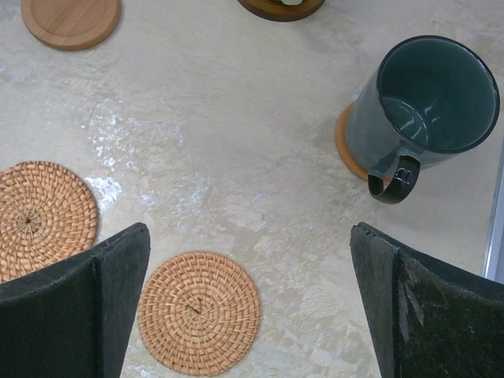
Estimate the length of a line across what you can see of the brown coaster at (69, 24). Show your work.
Physical size ≈ 8.2 cm
Edge pixels: (26, 25), (116, 25)
Size in pixels = 116 - 26 = 90 px
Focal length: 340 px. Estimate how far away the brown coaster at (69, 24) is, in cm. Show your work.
Distance = focal length × physical size / size in pixels = 340 × 8.2 / 90 = 31.0 cm
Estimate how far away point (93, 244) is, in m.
0.286
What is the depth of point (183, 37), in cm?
33.5
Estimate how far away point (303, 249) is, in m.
0.301
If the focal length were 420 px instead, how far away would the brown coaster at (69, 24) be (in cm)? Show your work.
Distance = focal length × physical size / size in pixels = 420 × 8.2 / 90 = 38.3 cm
